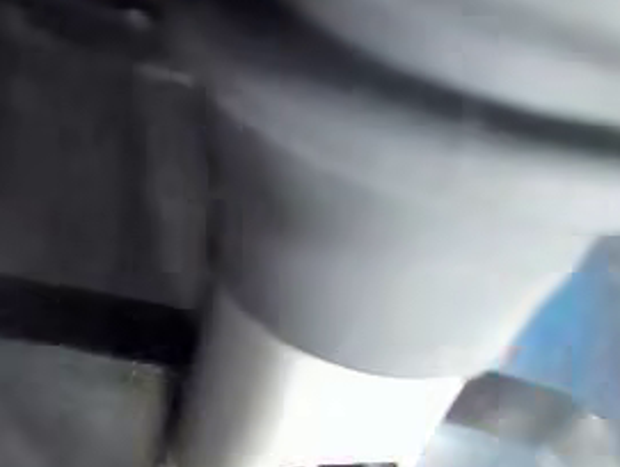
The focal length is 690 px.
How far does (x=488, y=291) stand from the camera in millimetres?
68

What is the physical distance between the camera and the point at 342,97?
5.4 centimetres

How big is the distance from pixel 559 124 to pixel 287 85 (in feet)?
0.07

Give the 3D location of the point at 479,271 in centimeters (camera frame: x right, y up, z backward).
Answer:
(1.5, -0.4, -6.5)

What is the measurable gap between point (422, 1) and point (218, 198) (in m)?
0.03

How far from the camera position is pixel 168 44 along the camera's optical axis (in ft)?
0.19

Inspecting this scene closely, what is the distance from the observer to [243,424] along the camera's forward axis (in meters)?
0.07

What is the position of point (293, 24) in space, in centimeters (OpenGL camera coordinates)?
(-0.1, 1.6, -5.5)

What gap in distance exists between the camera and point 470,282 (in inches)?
2.61

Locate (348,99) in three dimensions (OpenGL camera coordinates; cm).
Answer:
(0.3, 1.0, -5.4)

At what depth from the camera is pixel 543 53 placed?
0.05 m

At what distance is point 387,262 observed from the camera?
2.47 inches

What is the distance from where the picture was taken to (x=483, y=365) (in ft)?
0.25

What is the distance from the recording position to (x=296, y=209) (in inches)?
2.36
